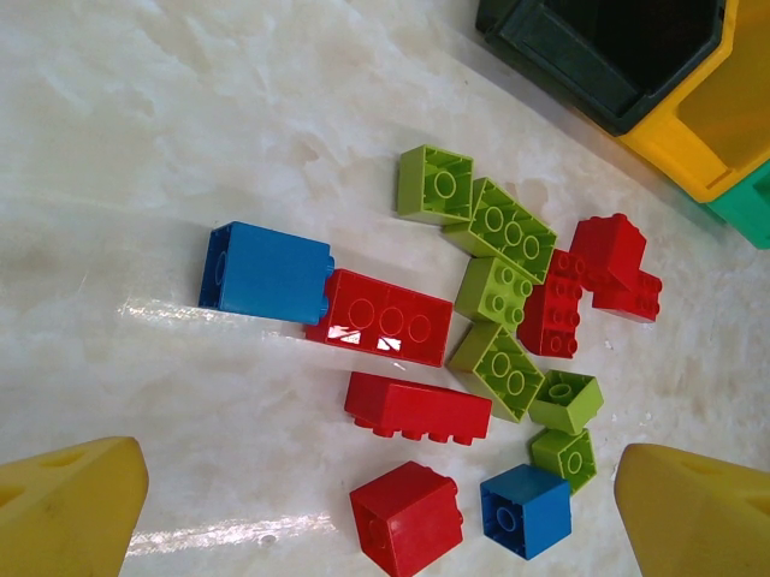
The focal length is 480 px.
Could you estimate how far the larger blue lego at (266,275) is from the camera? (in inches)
6.6 inches

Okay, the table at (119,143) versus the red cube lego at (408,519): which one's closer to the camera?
The table

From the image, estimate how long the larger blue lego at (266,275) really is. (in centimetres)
4.9 centimetres

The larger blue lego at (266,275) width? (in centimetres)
3.1 centimetres

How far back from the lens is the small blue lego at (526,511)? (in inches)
9.7 inches

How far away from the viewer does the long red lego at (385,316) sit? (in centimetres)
20.9 centimetres

